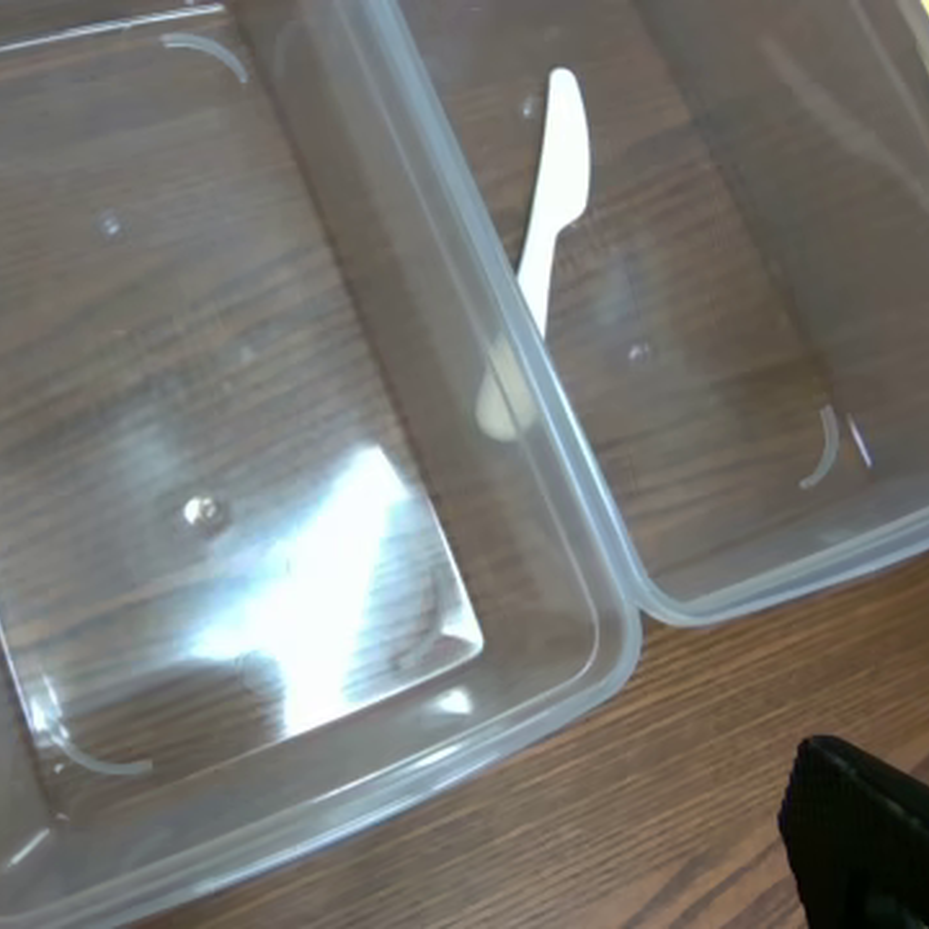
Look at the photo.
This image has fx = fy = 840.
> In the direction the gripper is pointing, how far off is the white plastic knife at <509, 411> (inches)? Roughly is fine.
6 inches
